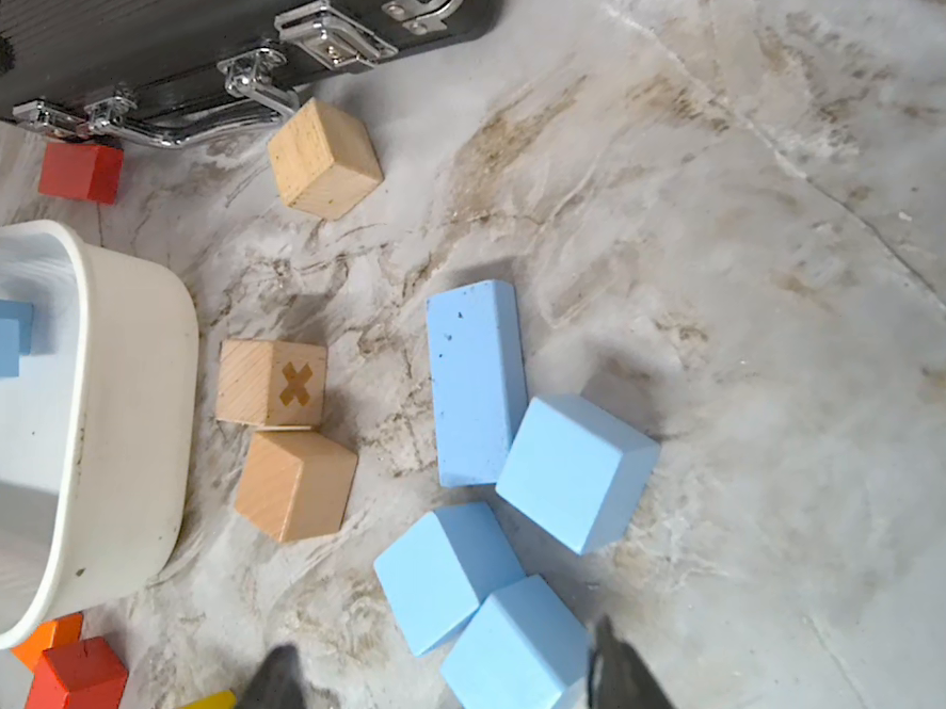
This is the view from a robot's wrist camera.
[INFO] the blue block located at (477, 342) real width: 1.2 inches
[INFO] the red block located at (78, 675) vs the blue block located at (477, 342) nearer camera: the blue block
